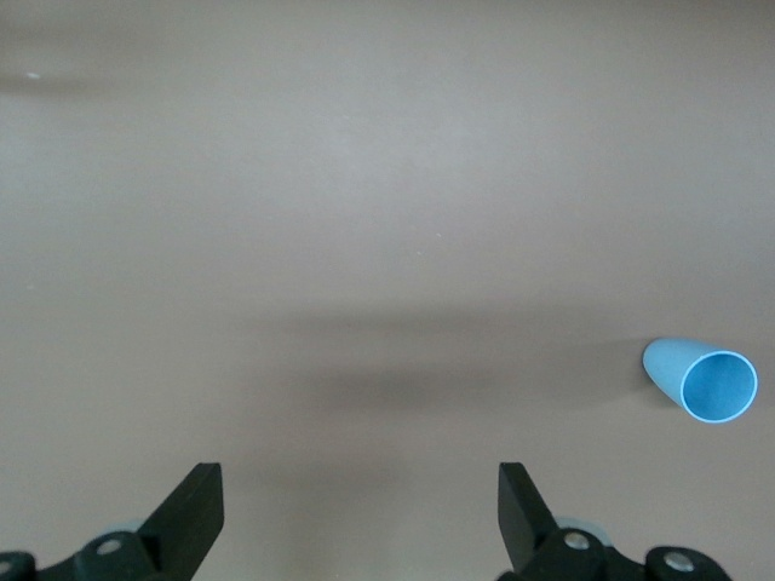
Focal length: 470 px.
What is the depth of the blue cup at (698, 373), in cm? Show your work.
Physical span: about 7.9 cm
Edges: (686, 412), (709, 344)
Apparent span = sqrt((709 - 686)^2 + (412 - 344)^2) = 72 px
Depth = focal length * physical span / apparent span = 470 * 7.9 / 72 = 51.6 cm
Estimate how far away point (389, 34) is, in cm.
52.1
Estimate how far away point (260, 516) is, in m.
0.631
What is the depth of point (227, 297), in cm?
57.8
